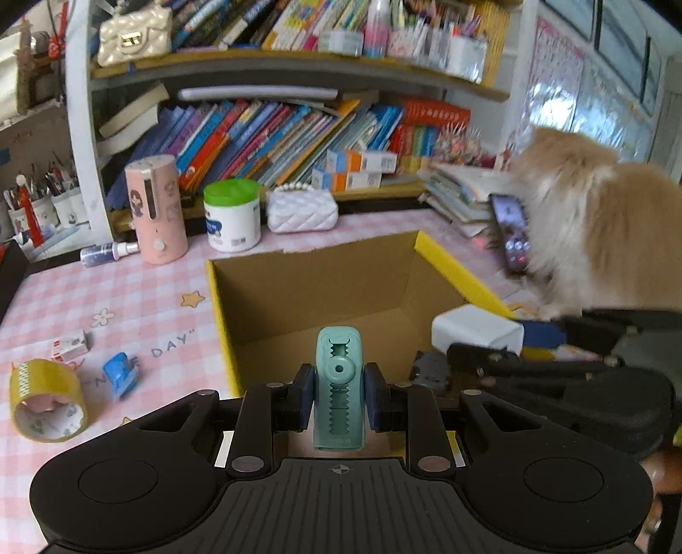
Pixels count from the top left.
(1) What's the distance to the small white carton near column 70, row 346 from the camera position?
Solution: about 28.8 centimetres
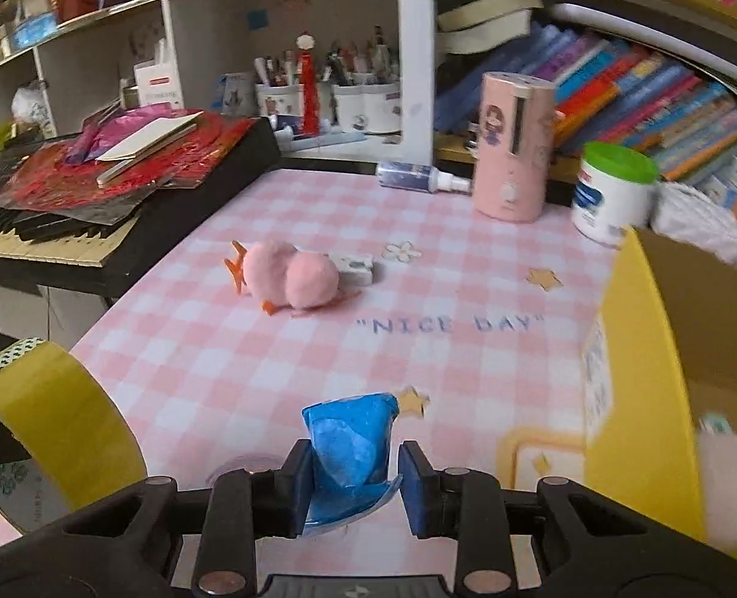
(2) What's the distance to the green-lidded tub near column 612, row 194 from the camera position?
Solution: about 43.1 centimetres
